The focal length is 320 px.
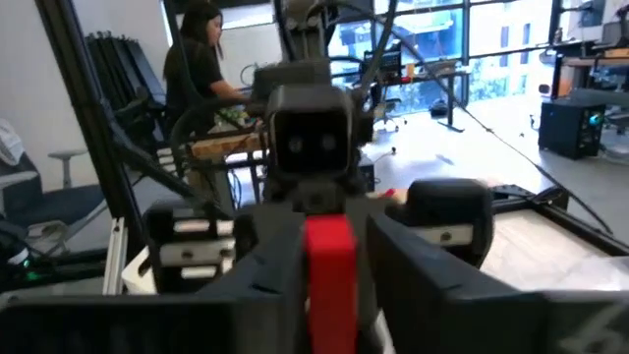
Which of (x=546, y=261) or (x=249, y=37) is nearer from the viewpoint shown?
(x=546, y=261)

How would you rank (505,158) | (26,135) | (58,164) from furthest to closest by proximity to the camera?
(505,158) → (26,135) → (58,164)

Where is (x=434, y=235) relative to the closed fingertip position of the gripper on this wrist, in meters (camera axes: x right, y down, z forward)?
(0.054, 0.014, 0.060)

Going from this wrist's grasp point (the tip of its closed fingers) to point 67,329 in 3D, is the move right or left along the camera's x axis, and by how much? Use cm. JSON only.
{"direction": "left", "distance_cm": 3.9}

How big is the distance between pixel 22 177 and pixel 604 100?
4186 mm

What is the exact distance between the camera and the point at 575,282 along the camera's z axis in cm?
40.4

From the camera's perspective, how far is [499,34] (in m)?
4.105

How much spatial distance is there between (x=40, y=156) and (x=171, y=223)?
2.620 meters

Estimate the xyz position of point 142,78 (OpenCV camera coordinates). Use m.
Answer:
(-1.596, -0.904, 2.994)

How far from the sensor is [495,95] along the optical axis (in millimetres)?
4299

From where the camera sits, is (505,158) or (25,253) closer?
(25,253)

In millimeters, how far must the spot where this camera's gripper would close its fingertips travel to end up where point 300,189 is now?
76

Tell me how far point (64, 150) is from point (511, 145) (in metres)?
3.719

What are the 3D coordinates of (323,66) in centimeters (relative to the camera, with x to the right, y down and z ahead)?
(0.9, -8.0, 23.7)

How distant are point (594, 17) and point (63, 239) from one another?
15.205 feet

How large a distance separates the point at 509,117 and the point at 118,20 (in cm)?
445.9

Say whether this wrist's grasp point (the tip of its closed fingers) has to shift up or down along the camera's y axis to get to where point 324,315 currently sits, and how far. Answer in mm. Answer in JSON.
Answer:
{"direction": "down", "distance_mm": 22}

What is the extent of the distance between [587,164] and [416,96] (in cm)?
220.8

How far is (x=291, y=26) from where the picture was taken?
33.9 cm

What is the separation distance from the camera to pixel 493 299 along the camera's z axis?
4.6 centimetres

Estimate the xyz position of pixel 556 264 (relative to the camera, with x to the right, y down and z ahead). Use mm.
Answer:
(339, 124, 439)

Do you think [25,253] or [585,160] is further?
[585,160]

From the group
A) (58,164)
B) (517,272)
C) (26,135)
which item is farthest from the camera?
(26,135)

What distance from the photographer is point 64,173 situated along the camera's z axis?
6.907ft

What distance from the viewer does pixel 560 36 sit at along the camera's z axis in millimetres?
3439

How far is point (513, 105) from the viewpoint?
425.0 centimetres

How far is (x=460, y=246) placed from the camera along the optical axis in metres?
0.171
